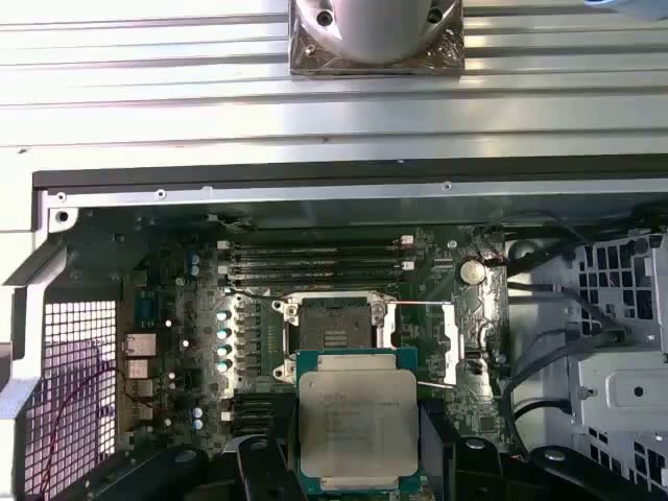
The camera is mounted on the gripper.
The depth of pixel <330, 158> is 0.383 metres.
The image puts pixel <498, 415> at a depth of 0.335 metres.
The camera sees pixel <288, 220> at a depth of 0.329 metres.
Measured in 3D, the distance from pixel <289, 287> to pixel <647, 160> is 0.249 metres.
